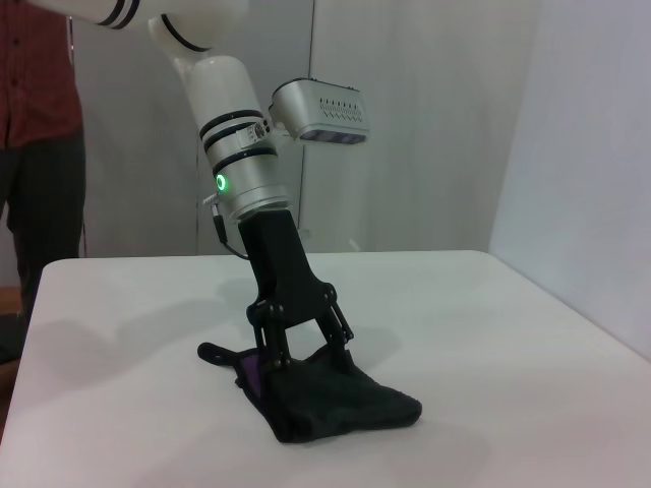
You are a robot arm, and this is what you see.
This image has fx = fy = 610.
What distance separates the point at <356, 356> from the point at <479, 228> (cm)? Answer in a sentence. The real-world distance between the point at <356, 356> and the point at <479, 228> is approximately 65.0 centimetres.
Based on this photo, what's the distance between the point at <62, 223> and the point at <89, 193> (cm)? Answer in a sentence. The point at <89, 193> lies at a distance from the point at <62, 223> of about 62.1 centimetres.
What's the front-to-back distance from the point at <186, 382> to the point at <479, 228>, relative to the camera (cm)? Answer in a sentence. Relative to the camera, the point at <479, 228> is deeper than the point at <186, 382> by 65.0 centimetres.
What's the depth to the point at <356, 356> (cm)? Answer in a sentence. Seen from the camera, the point at <356, 356> lies at a depth of 58.1 centimetres.
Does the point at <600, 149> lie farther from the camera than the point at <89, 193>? No.
